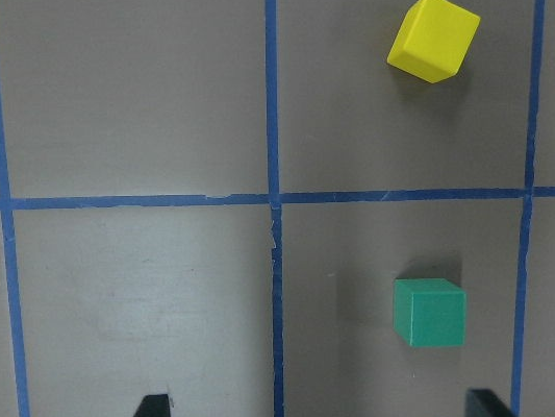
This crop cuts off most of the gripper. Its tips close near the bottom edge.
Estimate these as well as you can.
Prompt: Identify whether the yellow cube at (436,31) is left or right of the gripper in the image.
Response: right

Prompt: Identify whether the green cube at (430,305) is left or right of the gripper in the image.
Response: right

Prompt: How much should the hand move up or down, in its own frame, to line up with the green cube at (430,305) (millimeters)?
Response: 38 mm down

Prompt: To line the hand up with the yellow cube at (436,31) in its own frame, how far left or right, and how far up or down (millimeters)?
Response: 113 mm to the right, then 188 mm up

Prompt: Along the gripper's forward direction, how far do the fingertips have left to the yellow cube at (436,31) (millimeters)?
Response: 249 mm

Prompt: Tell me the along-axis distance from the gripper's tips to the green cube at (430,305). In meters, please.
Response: 0.255 m

